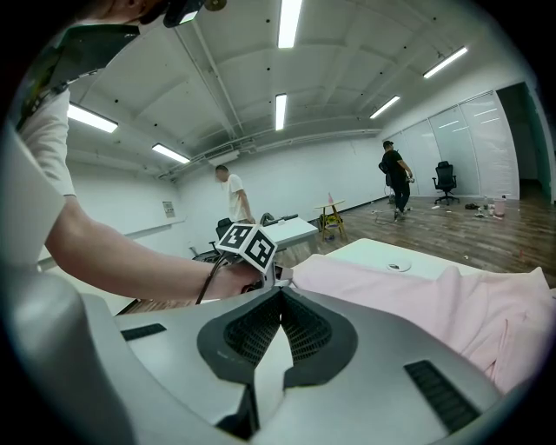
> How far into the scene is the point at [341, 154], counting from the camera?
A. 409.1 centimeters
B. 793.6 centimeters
A
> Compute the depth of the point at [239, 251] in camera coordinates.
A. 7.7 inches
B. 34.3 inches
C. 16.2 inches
A
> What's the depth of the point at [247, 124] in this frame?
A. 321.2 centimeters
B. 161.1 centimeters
A
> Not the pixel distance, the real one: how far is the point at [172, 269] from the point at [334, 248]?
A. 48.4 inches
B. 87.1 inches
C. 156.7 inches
B
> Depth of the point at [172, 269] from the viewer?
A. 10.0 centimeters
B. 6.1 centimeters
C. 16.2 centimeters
C
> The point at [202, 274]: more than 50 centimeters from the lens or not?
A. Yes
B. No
B
